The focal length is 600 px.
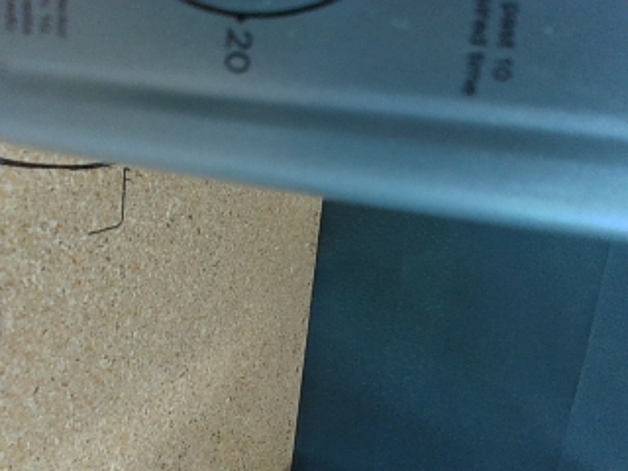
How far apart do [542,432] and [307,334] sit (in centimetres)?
18.0

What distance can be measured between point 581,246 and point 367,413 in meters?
0.199

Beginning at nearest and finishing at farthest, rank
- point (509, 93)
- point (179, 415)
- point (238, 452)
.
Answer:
point (509, 93) → point (179, 415) → point (238, 452)

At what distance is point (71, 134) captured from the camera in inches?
2.74

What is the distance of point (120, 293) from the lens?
23.8cm

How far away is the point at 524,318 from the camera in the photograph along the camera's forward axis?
1.324ft

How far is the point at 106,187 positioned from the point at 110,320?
0.054 m

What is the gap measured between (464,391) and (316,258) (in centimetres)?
14.3

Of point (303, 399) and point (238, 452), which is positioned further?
point (303, 399)

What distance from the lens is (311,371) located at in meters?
0.471

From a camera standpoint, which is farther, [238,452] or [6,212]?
[238,452]

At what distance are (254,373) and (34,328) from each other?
198 mm

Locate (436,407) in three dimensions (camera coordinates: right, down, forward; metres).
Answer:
(0.083, 0.127, 0.439)

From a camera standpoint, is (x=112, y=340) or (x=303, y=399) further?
(x=303, y=399)

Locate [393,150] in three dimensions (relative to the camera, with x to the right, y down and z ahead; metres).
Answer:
(0.007, -0.008, 0.059)

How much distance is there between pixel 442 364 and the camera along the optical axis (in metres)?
0.431

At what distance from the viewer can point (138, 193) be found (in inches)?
9.31

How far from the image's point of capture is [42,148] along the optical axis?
0.245 feet

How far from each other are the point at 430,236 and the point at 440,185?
1.197 ft

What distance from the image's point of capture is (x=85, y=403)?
0.755 ft

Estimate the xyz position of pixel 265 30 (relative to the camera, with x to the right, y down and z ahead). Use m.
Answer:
(-0.006, -0.020, 0.060)

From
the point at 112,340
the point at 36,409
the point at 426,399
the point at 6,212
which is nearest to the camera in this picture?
the point at 6,212

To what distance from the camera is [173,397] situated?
11.47 inches
